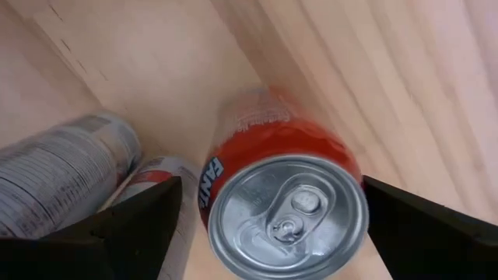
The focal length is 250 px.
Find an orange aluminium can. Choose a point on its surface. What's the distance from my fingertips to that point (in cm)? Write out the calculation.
Where the fingertips would meet: at (272, 183), depth ≈ 10.9 cm
Orange aluminium can: at (282, 201), depth ≈ 7.8 cm
Forward = object depth - fingertip depth = 7.8 - 10.9 = -3.1 cm
Right of the fingertips ≈ 0.0 cm
Down from the fingertips ≈ 0.1 cm
Total distance = √(forward² + right² + down²) = √((-3.1)² + 0.0² + 0.1²) = 3.1 cm
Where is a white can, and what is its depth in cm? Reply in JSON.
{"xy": [163, 167], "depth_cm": 18.0}
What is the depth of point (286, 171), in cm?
7.5
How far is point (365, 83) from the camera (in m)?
0.188
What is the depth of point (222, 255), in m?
0.083
